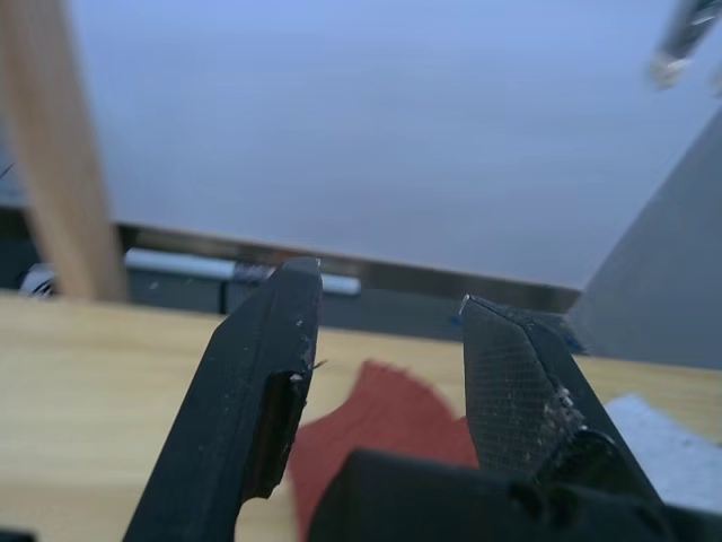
The camera's distance to the point at (577,393) comes out to 7cm.
The vector from the point at (344,517) to the point at (525,425) has a length of 3cm.
By my estimate, the point at (412,483) is 6cm from the camera.
Seen from the camera, the point at (540,364) lies at a depth of 7cm.
Relative to the camera, the point at (560,396) sits at a depth of 7cm.
